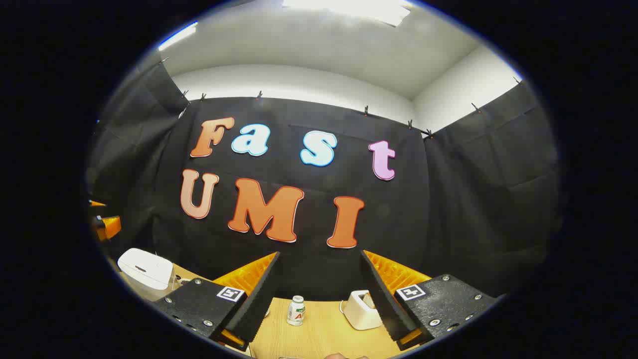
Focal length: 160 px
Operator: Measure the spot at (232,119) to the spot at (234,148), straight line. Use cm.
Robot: 27.5 cm.
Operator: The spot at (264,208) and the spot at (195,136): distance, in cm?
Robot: 78.0 cm.
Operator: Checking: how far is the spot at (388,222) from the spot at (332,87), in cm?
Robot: 180.5 cm.
